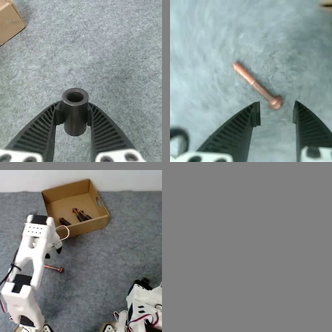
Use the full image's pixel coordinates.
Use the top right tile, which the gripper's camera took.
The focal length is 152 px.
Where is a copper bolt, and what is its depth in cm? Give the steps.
Pixel: (258, 86)
Endpoints: (237, 61), (280, 107)
Apparent span = √((280 − 237)² + (107 − 61)²) = 63 px
True span ≈ 7.9 cm
Distance = focal length × true span ÷ apparent span = 152 × 7.9 ÷ 63 = 19.1 cm
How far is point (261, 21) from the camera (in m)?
0.153
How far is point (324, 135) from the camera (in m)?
0.083
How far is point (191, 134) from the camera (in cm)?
22.2
